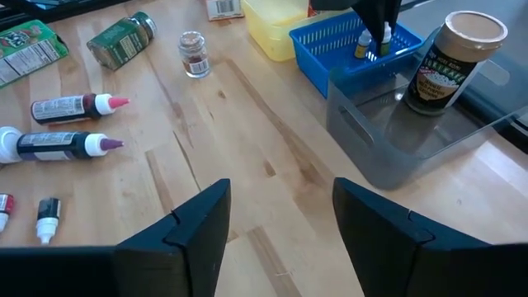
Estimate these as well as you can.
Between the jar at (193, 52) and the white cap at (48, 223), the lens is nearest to the white cap.
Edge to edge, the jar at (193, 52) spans 3.6 centimetres.
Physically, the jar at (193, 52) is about 6.7 centimetres in length.
